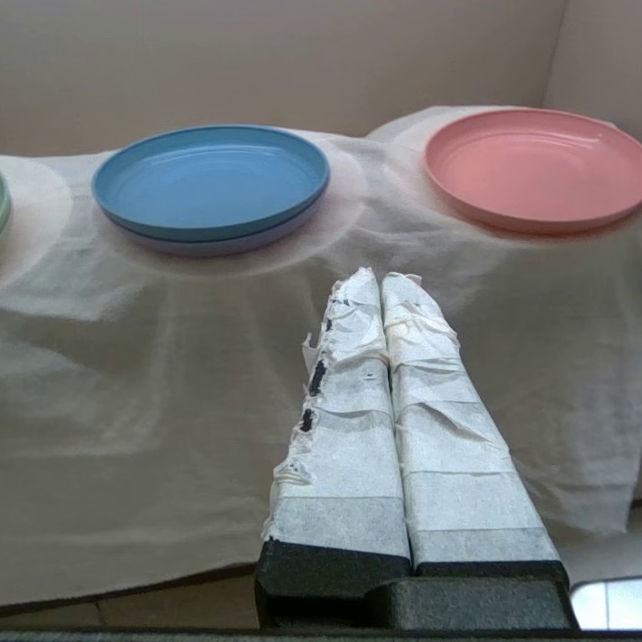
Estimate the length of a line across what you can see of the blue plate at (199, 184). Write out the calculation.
Real span ~ 19.3 cm
Opposite edges: (95, 196), (328, 170)
Apparent span = sqrt((328 - 95)**2 + (196 - 170)**2) = 234 px
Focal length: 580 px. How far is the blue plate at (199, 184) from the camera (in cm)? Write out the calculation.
Distance = focal length * real span / apparent span = 580 * 19.3 / 234 = 47.8 cm
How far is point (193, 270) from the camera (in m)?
0.43
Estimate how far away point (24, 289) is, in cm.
42.8
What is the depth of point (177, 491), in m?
0.45
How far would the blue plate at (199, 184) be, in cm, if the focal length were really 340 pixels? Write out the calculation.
Distance = focal length * real span / apparent span = 340 * 19.3 / 234 = 28.0 cm
